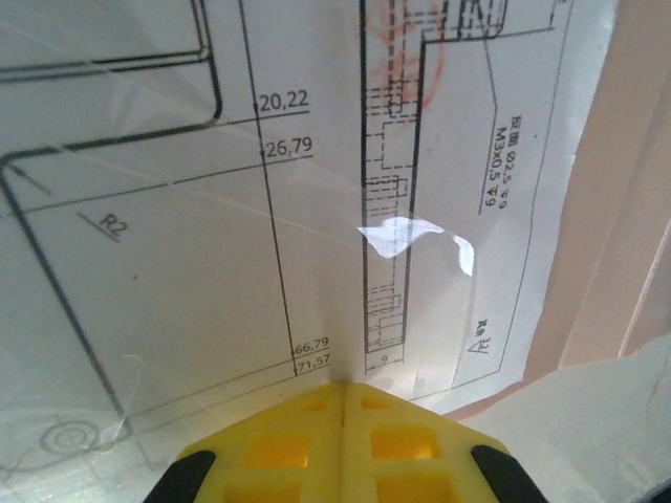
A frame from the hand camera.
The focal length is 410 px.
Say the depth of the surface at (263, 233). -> Somewhere near 65 mm.
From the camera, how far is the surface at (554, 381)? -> About 131 mm from the camera.
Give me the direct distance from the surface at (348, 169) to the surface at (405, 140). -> Around 11 mm, point to point.
